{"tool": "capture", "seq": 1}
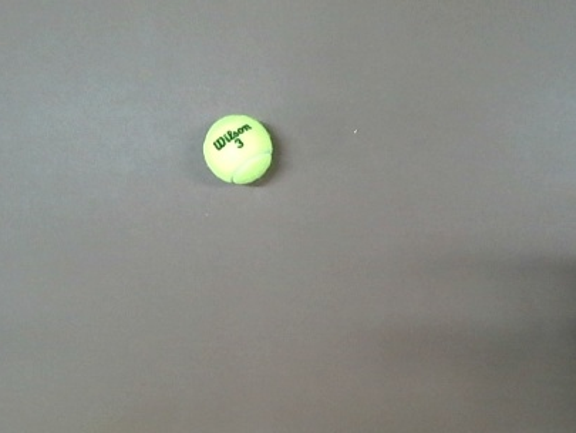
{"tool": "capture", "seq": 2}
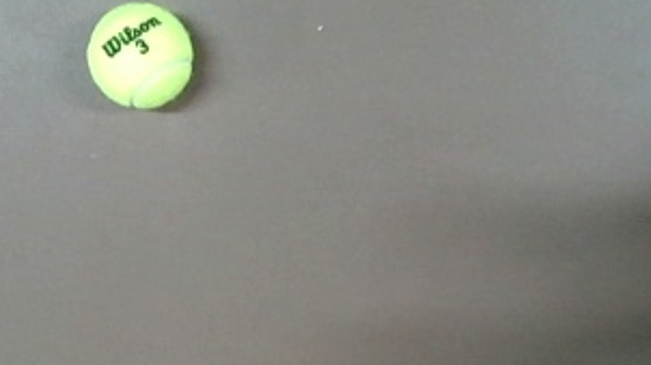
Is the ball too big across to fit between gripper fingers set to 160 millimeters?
No

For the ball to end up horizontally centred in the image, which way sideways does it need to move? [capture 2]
Right

